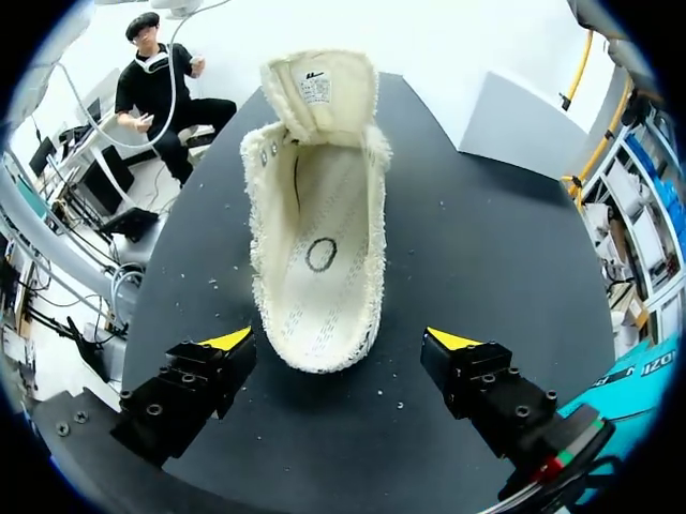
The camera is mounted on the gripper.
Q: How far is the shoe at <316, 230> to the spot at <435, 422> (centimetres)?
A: 18.6 cm.
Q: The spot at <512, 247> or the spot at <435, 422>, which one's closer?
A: The spot at <435, 422>.
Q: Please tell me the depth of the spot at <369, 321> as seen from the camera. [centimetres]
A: 11.9 cm.
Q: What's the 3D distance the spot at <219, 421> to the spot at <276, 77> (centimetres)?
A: 25.7 cm.
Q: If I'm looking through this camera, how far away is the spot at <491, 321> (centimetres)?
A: 16.3 cm.
